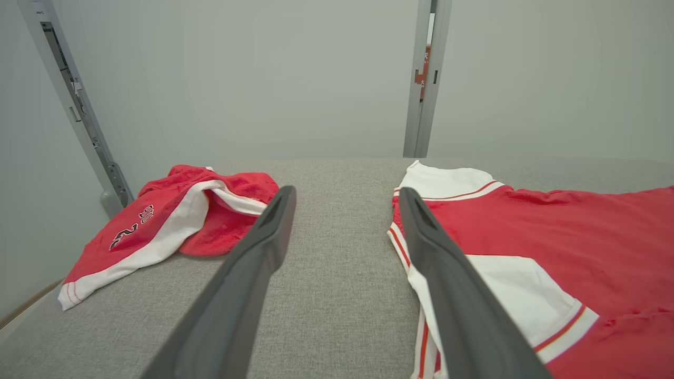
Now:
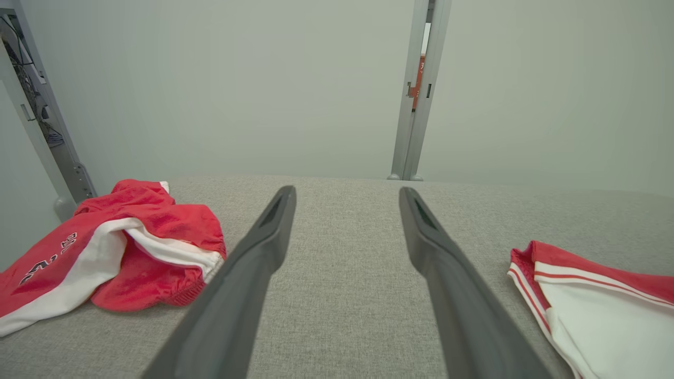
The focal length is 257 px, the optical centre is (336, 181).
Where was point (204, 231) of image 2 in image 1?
[269, 190]
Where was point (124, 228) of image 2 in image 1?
[210, 188]
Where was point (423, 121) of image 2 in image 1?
[431, 106]
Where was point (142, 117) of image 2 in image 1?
[171, 115]
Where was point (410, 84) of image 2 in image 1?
[418, 71]
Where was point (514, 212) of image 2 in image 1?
[518, 176]
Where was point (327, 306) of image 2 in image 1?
[369, 246]
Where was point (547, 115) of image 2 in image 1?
[547, 94]
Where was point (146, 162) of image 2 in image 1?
[175, 158]
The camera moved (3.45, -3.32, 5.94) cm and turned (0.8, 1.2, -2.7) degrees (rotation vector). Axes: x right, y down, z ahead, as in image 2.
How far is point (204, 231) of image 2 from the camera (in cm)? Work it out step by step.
Same point in image 1: (269, 190)
Lens distortion: small
Without the rotation = (269, 190) rotated by (-0.8, -1.2, 2.7) degrees = (263, 190)
Shift in x = 263 - 204 = 59 px
Pixels from centre = 263 - 336 = -73 px
Depth = (focal length · move right - pixels from centre · move ahead) / shift = (257 · 3.45 - (-73) · 5.94) / 59 = (886.65 - (-433.62)) / 59 = 1320.27 / 59 = 22.4 cm
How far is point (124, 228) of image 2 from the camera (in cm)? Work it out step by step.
Same point in image 1: (210, 188)
Lens distortion: too large to triangulate
Depth ≈ 19.6 cm
